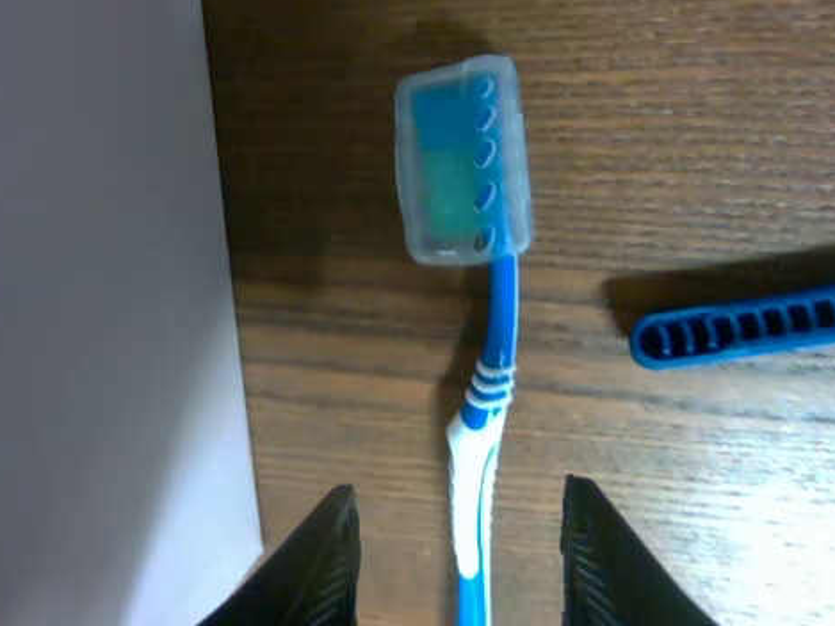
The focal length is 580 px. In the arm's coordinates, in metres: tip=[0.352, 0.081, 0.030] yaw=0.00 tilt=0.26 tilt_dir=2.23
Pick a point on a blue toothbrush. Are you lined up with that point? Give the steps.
Blue toothbrush: at (463, 160)
Going straight down, the gripper lands at: (465, 424)
Error right in the image ≈ -0.001 m
Error up in the image ≈ 0.057 m
Image right, in the arm's axes = (cos(yaw), sin(yaw)) = (cos(0.00), sin(0.00)) = (1.000, 0.000)
Image up, in the arm's axes = (-sin(yaw), cos(yaw)) = (0.000, 1.000)
Move = error right * image right + error up * image up = -0.001 * (1.000, 0.000) + 0.057 * (0.000, 1.000) = (-0.001, 0.057) m
Target = tip + move = (0.352, 0.081) + (-0.001, 0.057) = (0.351, 0.138) m
Length of the move = sqrt((-0.001)^2 + 0.057^2) = 0.057 m
Lined up (within 0.02 m)? 0.057 >= 0.02, so no
